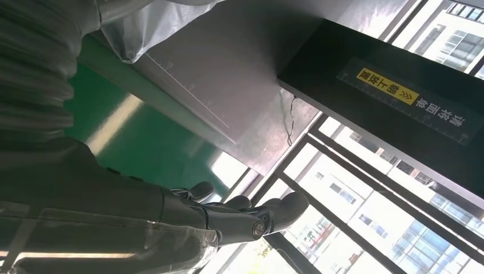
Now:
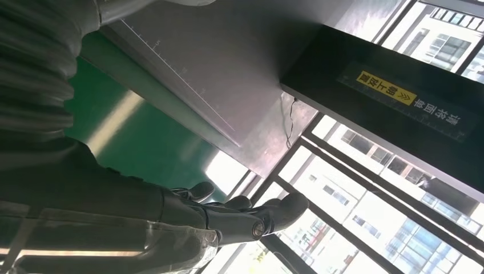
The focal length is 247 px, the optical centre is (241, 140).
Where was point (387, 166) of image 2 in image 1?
[396, 166]
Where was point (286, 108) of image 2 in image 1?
[287, 105]
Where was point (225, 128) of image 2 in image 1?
[219, 125]
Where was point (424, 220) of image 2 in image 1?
[432, 222]
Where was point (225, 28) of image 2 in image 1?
[215, 22]
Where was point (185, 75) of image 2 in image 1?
[174, 70]
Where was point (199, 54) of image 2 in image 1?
[188, 49]
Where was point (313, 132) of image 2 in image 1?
[320, 129]
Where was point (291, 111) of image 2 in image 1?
[292, 108]
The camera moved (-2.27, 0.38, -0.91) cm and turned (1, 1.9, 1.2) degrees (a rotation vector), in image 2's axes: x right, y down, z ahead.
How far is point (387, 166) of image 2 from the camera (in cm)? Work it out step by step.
Match in image 1: (396, 166)
Lens distortion: small
Corrected for the turn = (396, 166) rotated by (-1, -1.9, -1.2) degrees = (386, 167)
Parallax in x = 386 - 387 = -1 px, too small to triangulate
Estimated depth ≈ 257.6 cm
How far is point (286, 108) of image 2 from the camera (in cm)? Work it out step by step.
Match in image 1: (287, 105)
Lens distortion: small
Corrected for the turn = (287, 105) rotated by (-1, -1.9, -1.2) degrees = (278, 109)
Parallax in x = 278 - 286 = -8 px, too small to triangulate
Estimated depth ≈ 61.8 cm
